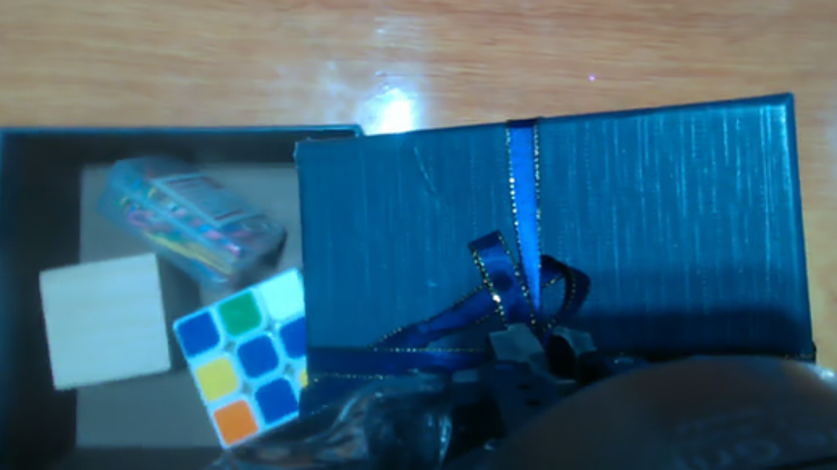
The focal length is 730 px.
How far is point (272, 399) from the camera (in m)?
0.295
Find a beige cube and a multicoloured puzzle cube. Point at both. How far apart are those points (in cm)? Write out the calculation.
Beige cube: at (100, 294), depth ≈ 30.6 cm
Multicoloured puzzle cube: at (244, 335), depth ≈ 29.8 cm
Offset in the image plane ≈ 6.3 cm
Depth offset = 30.6 - 29.8 = 0.8 cm
Straight-line distance = √(offset in the image plane² + depth offset²) = √(6.3² + 0.8²) = 6.4 cm
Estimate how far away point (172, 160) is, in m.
0.341
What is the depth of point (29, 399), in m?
0.313
